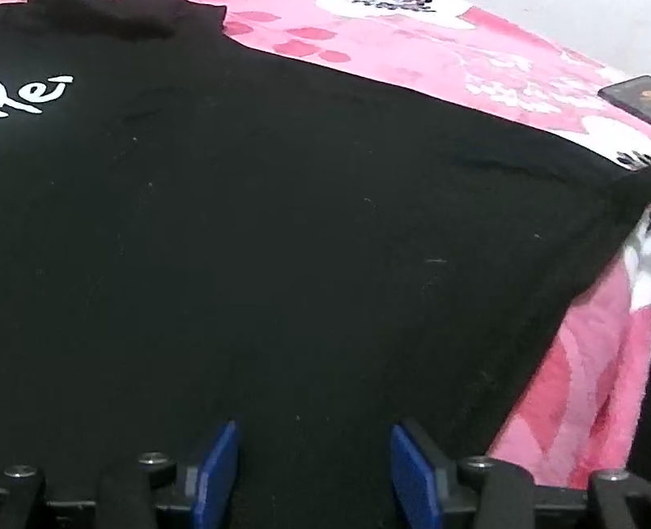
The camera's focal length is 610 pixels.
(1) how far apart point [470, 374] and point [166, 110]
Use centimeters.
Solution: 23.2
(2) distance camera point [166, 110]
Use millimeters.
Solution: 334
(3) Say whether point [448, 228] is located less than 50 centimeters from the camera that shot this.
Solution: yes
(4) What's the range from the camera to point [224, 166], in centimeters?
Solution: 28.7
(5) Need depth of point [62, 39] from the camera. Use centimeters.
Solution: 43.2
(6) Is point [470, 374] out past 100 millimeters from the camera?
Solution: yes
